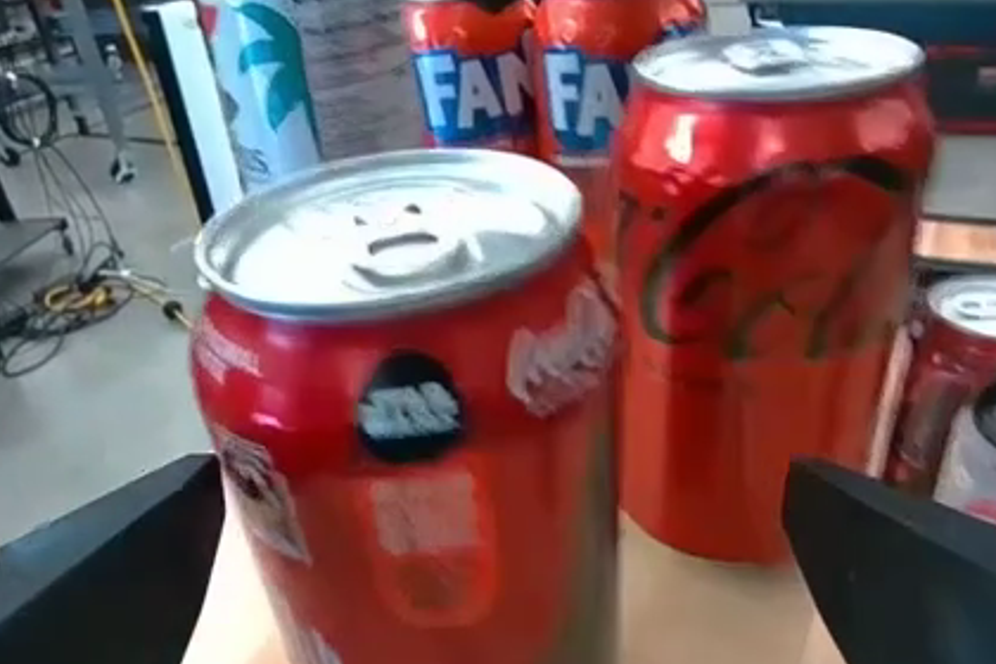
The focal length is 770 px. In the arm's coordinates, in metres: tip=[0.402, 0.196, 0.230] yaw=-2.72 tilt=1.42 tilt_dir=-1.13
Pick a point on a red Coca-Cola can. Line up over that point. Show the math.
Red Coca-Cola can: at (409, 435)
Where the gripper would land: (507, 489)
Error right in the image ≈ -0.011 m
Error up in the image ≈ -0.008 m (as if seen from straight overhead; perspective puts the point's pixel above the landing spot)
Image right, in the arm's axes = (cos(yaw), sin(yaw)) = (cos(-2.72), sin(-2.72)) = (-0.912, -0.409)
Image up, in the arm's axes = (-sin(yaw), cos(yaw)) = (0.409, -0.912)
Move = error right * image right + error up * image up = -0.011 * (-0.912, -0.409) + (-0.008) * (0.409, -0.912) = (0.007, 0.012) m
Target = tip + move = (0.402, 0.196) + (0.007, 0.012) = (0.409, 0.208) m
Length of the move = sqrt(0.007^2 + 0.012^2) = 0.014 m
Lined up to begin with (within 0.02 m)? 0.014 < 0.02, so yes
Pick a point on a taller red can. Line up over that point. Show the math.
Taller red can: at (767, 278)
Where the gripper would land: (507, 489)
Error right in the image ≈ 0.056 m
Error up in the image ≈ 0.052 m
Image right, in the arm's axes = (cos(yaw), sin(yaw)) = (cos(-2.72), sin(-2.72)) = (-0.912, -0.409)
Image up, in the arm's axes = (-sin(yaw), cos(yaw)) = (0.409, -0.912)
Move = error right * image right + error up * image up = 0.056 * (-0.912, -0.409) + 0.052 * (0.409, -0.912) = (-0.030, -0.070) m
Target = tip + move = (0.402, 0.196) + (-0.030, -0.070) = (0.372, 0.126) m
Length of the move = sqrt((-0.030)^2 + (-0.070)^2) = 0.076 m
Lined up to begin with (within 0.02 m)? 0.076 >= 0.02, so no
